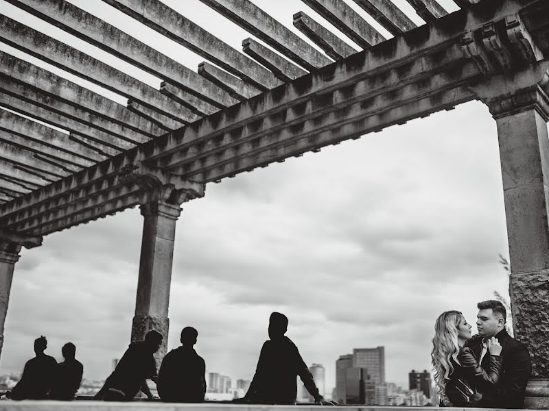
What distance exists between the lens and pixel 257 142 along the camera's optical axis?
936cm

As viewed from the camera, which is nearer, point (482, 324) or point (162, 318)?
point (482, 324)

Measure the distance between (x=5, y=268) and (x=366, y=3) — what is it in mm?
13637

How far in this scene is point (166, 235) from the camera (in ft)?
34.5

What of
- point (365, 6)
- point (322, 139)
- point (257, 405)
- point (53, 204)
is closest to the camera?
point (257, 405)

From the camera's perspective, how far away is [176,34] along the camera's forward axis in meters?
6.93

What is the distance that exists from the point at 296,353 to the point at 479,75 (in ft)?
13.8

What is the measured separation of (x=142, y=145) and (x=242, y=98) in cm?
281

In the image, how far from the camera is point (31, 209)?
13.6 metres

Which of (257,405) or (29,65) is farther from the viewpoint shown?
(29,65)

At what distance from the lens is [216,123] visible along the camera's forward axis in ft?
29.6

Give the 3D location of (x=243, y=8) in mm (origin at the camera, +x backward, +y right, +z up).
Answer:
(-6529, -376, 2428)

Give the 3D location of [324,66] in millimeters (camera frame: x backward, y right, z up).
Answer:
(-7707, 723, 2020)

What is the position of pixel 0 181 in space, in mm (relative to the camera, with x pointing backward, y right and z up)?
(-12381, -6379, 568)

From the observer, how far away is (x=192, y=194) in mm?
10861

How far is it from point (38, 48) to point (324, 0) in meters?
3.93

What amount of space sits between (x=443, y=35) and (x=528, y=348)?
3.71 metres

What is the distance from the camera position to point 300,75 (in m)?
8.08

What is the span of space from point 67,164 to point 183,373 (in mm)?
7592

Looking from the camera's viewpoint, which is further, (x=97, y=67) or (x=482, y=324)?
(x=97, y=67)

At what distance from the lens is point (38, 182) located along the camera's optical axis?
12.3m

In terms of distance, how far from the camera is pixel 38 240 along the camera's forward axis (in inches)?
628

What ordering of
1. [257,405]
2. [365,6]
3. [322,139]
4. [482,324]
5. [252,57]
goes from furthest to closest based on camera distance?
[322,139] > [252,57] > [365,6] > [482,324] > [257,405]
